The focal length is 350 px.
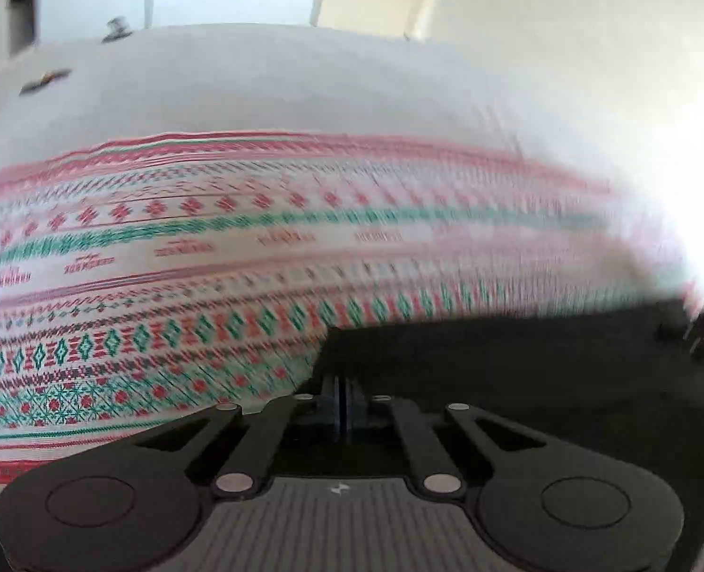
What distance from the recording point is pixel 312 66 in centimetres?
43.4

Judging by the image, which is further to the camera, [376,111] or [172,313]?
[376,111]

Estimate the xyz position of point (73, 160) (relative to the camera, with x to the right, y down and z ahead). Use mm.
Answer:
(-230, -109, 209)

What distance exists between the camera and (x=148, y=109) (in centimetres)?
27.9

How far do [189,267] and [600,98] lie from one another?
5.424 feet

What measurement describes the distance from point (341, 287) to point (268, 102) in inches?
9.82

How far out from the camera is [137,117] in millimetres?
265

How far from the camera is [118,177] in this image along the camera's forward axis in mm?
204

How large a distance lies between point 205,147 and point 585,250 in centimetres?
34.7

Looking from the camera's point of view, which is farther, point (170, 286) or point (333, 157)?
point (333, 157)

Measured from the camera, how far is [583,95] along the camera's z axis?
1121mm

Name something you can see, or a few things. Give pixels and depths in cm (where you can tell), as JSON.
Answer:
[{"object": "black pants", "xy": [514, 363]}, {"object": "pale grey bed", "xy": [302, 80], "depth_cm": 38.4}]

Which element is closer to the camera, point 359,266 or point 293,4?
point 359,266

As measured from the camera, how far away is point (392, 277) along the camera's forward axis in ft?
0.650

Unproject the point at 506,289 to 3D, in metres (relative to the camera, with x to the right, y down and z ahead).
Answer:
(0.103, 0.002, 0.216)

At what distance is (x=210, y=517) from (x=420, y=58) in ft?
2.620

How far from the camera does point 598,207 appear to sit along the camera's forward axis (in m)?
0.356

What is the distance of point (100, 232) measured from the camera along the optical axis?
0.171 m
